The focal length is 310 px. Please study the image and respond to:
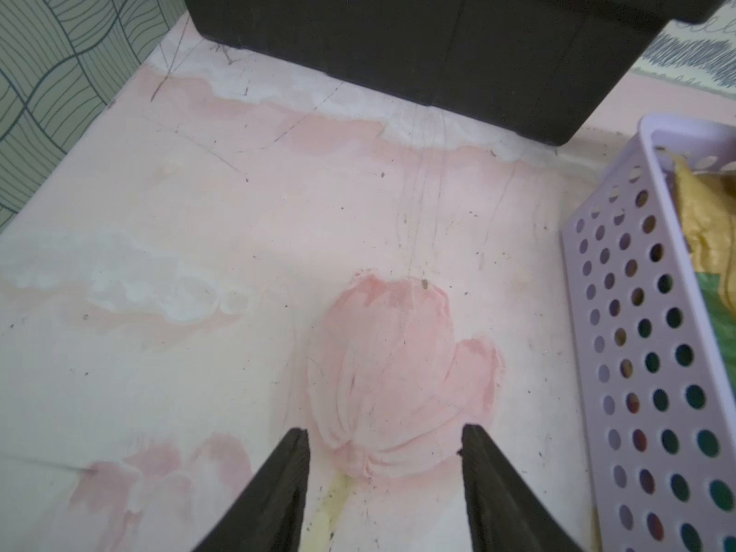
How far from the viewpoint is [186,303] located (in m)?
0.186

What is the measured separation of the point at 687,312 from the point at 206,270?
0.239m

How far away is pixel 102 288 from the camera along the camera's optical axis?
0.616ft

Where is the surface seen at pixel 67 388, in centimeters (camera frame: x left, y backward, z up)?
(15.1, -16.6, -5.3)

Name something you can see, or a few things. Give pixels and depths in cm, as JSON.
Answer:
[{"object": "yellow-and-black toolbox", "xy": [428, 48], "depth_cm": 21.8}]

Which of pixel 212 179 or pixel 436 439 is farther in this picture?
pixel 212 179

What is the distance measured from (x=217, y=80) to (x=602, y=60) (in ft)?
0.931

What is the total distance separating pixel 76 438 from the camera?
6.24 inches

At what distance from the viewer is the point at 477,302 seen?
0.196 metres

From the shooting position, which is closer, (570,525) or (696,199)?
(696,199)

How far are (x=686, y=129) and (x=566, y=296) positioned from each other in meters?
0.103

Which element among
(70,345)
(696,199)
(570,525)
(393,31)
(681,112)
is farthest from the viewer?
(681,112)

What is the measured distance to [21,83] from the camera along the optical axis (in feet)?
0.757

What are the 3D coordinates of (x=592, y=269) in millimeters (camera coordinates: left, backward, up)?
(-134, -176, 4)

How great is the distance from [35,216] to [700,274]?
0.366 m

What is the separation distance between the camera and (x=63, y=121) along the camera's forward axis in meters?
0.264

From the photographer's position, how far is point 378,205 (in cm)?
22.0

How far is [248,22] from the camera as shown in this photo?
0.249 m
